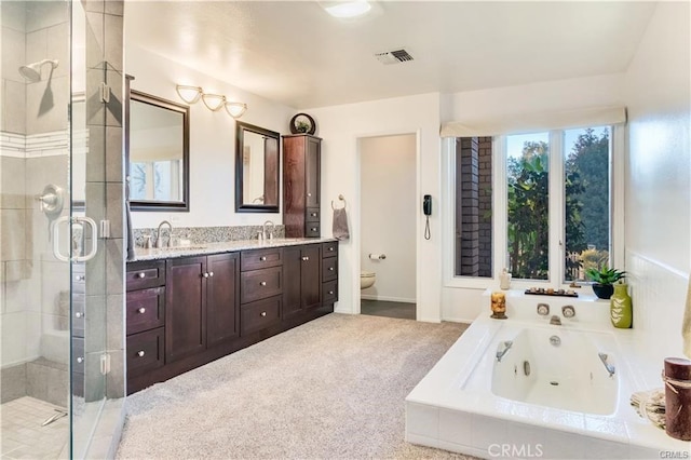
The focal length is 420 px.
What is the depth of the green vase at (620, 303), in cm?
322.9
